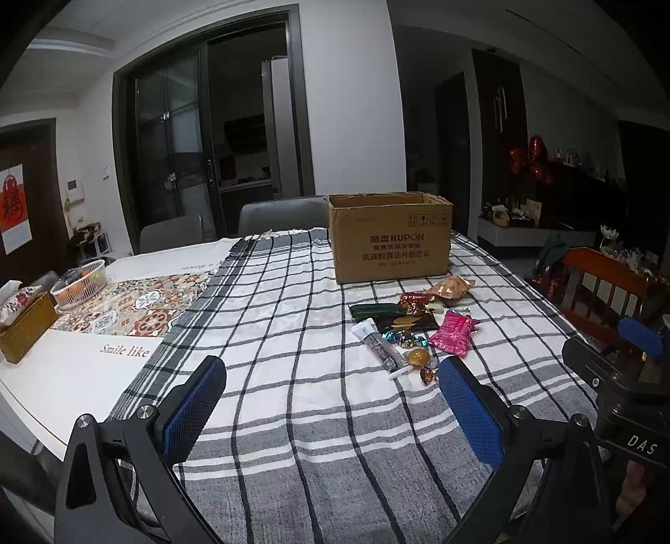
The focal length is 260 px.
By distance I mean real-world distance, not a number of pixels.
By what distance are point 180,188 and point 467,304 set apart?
195.6 centimetres

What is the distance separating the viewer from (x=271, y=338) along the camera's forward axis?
1.195 ft

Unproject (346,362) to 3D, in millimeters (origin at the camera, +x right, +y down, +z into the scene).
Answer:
(18, 97, 312)

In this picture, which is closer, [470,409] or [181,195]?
[470,409]

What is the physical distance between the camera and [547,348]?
26.8 cm

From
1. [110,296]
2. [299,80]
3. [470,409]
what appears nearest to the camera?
[470,409]

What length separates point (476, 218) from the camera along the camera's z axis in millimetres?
2457

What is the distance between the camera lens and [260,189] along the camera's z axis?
330.4 cm

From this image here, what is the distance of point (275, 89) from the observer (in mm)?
1382

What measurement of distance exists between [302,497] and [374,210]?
1.371 feet

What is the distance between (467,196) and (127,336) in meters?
3.184

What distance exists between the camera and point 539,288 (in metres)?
0.517

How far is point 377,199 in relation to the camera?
55.5cm

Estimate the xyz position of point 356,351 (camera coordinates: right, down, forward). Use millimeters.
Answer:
(32, 87, 329)

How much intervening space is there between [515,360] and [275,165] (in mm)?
1850

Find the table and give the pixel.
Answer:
(64, 380)

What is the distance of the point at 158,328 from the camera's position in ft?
1.324

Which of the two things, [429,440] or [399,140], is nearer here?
[429,440]
